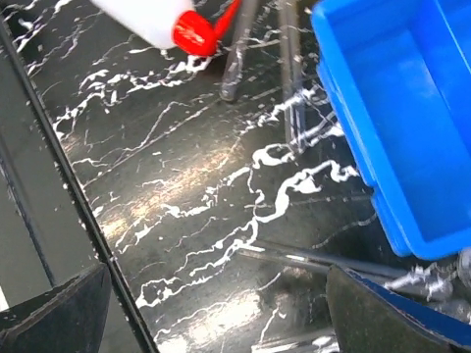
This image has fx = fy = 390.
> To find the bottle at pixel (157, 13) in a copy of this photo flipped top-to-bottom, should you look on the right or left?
Left.
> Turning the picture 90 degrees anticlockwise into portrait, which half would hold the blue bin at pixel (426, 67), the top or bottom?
Top.
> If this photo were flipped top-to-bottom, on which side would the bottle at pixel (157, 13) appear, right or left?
Left.
